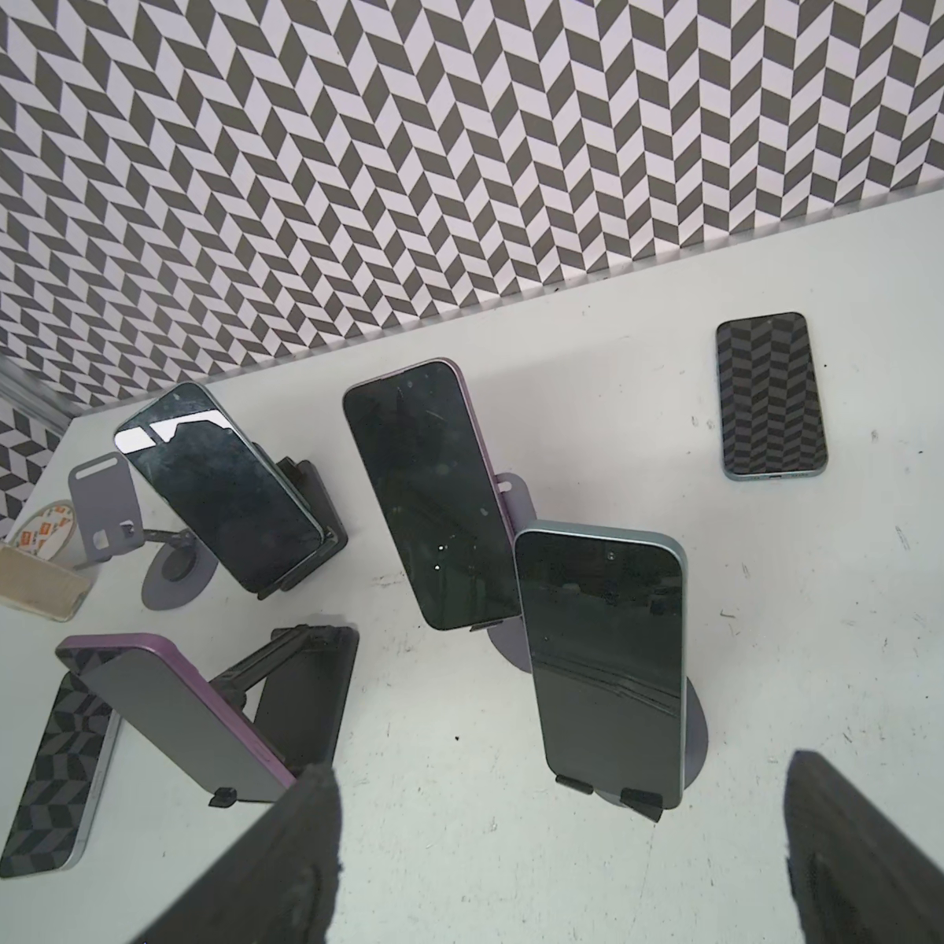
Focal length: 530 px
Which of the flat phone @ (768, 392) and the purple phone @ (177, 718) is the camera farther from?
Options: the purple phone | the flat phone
the flat phone
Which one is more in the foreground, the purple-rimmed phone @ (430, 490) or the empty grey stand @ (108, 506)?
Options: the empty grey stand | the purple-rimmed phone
the purple-rimmed phone
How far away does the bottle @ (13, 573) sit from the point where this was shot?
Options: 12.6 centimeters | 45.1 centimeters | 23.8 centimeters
45.1 centimeters
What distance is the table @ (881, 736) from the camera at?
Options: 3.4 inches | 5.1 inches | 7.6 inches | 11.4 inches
11.4 inches
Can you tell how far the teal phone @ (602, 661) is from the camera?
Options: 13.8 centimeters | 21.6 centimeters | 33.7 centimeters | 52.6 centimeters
21.6 centimeters
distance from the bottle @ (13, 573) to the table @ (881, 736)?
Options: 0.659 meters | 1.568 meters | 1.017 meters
0.659 meters
